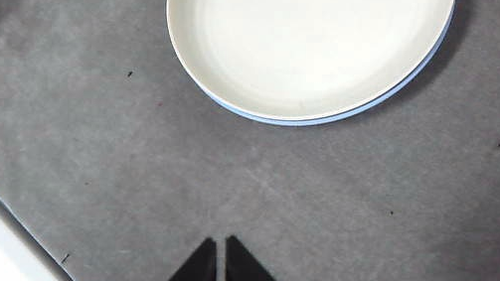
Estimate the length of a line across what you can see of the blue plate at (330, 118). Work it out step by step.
Real size ~ 20.2 cm
Edge pixels: (166, 16), (452, 16)
Size in pixels = 452 - 166 = 286 px
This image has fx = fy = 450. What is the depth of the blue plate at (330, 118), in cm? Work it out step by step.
Distance = focal length * real size / size in pixels = 450 * 20.2 / 286 = 31.8 cm
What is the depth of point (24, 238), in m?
0.363
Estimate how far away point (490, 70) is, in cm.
29.6
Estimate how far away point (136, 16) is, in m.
0.397
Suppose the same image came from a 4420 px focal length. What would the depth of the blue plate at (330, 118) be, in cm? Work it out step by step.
Distance = focal length * real size / size in pixels = 4420 * 20.2 / 286 = 312.2 cm
